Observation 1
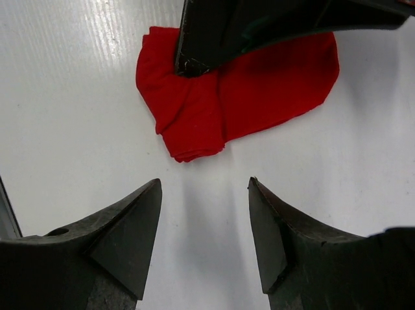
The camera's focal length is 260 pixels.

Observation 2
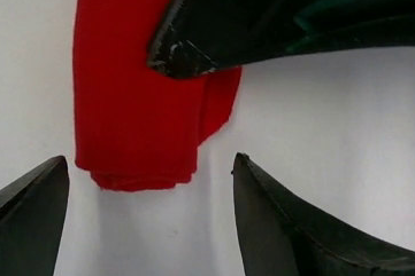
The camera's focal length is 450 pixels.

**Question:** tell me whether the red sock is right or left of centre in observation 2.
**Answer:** Left.

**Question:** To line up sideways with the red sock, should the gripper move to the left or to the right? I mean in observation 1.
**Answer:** Right.

